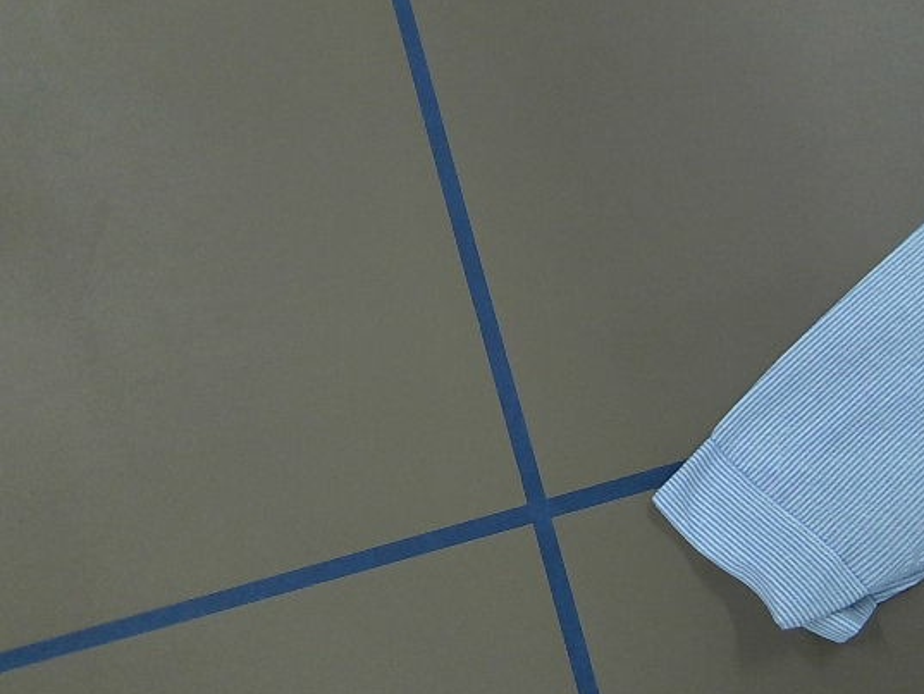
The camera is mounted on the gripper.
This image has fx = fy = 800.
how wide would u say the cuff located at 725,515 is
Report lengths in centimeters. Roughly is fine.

4

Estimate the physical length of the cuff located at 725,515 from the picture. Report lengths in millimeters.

96

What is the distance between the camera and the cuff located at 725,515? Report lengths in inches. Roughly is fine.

16

